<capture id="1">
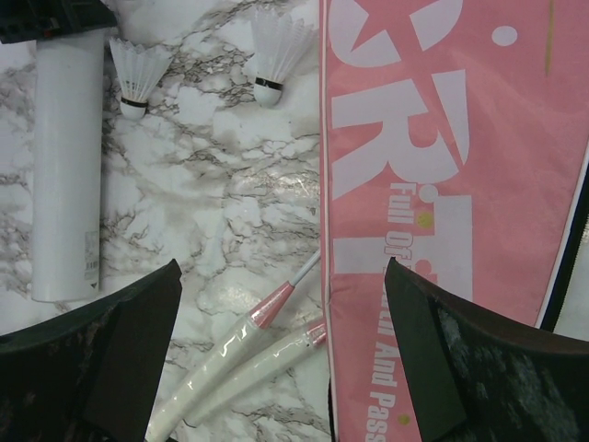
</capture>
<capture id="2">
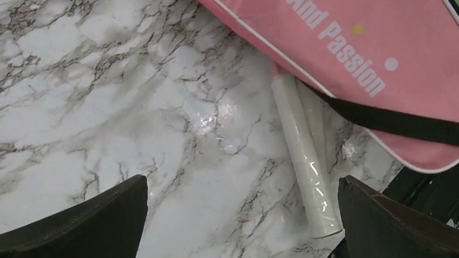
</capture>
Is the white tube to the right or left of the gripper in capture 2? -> right
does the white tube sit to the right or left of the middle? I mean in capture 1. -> left
